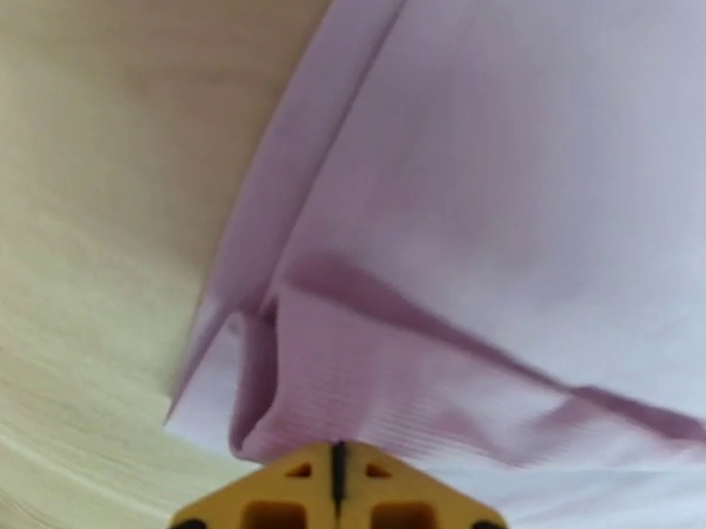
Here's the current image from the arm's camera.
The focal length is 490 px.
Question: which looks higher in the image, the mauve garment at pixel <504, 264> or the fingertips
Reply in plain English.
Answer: In the image, the mauve garment at pixel <504, 264> appears higher than the fingertips.

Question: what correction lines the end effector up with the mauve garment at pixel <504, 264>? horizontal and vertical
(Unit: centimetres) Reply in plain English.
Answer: 4.4 centimetres to the right and 1.6 centimetres up in the tool frame.

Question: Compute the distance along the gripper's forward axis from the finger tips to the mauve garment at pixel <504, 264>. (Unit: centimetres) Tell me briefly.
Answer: Estimated 4.8 centimetres.

